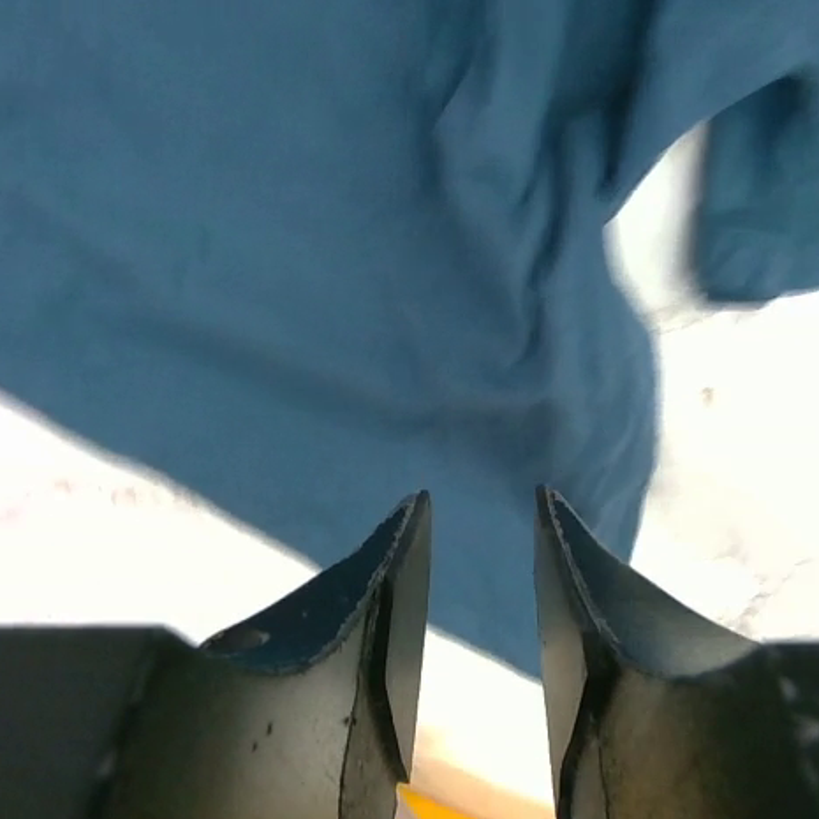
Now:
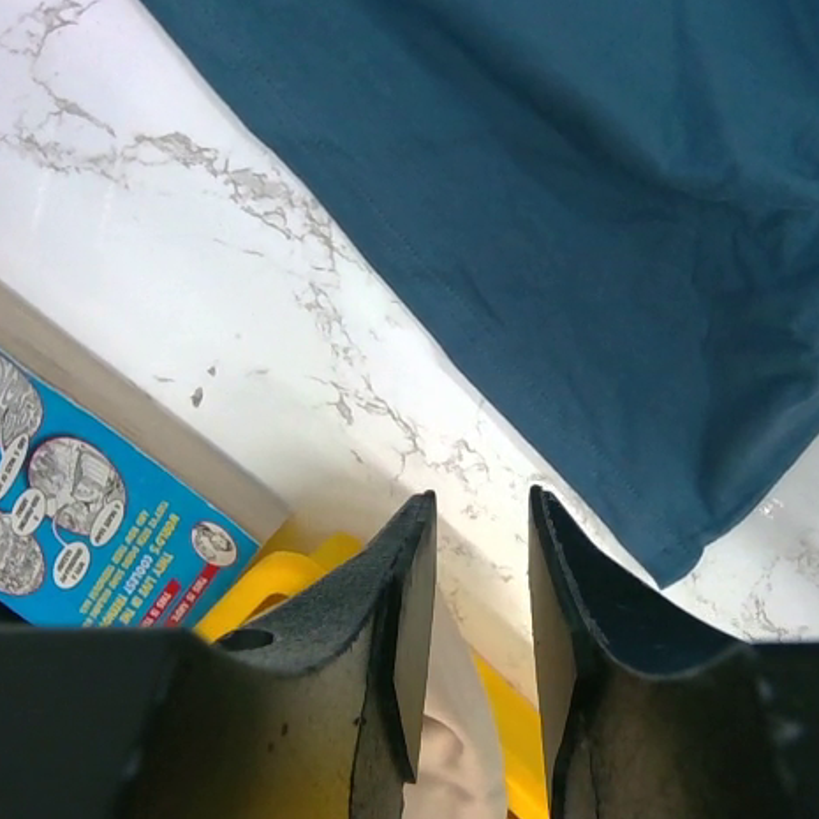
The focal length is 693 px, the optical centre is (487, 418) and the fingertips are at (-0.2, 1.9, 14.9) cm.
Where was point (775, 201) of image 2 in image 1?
[486, 410]
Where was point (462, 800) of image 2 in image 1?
out of view
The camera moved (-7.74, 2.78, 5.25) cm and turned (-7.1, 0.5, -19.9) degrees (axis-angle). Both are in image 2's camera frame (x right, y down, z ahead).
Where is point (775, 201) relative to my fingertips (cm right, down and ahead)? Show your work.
Same point in image 1: (486, 410)
Lens distortion: small
Corrected for the turn = (486, 410) rotated by (7.1, -0.5, 19.9) degrees = (498, 324)
Disparity in x = 498 - 775 = -277 px
Pixels from centre = 498 - 487 = 11 px
Depth = (focal length · move right - pixels from centre · move ahead) / disparity = (693 · (-7.74) - 11 · 5.25) / (-277) = (-5363.82 - 57.75) / (-277) = -5421.57 / (-277) = 19.6 cm
Right of the camera = (x - centre x) · depth / focal length = (775 - 487) · 19.6 / 693 = 8.1 cm
Down from the camera = (y - centre y) · depth / focal length = (201 - 418) · 19.6 / 693 = -6.1 cm
Offset = (right, down, depth) - fingertips = (8.1, -6.1, 19.6) - (-0.2, 1.9, 14.9) = (8.3, -8.0, 4.7) cm
Between the fingers? no
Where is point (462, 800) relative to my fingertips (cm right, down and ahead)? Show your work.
Same point in image 1: out of view, so can't triangulate
Estimated depth ≈ 23.4 cm
Right of the camera = (x - centre x) · depth / focal length = (462 - 487) · 23.4 / 693 = -0.8 cm
Down from the camera = (y - centre y) · depth / focal length = (800 - 418) · 23.4 / 693 = 12.9 cm
Offset = (right, down, depth) - fingertips = (-0.8, 12.9, 23.4) - (-0.2, 1.9, 14.9) = (-0.6, 11.0, 8.5) cm
Between the fingers? no
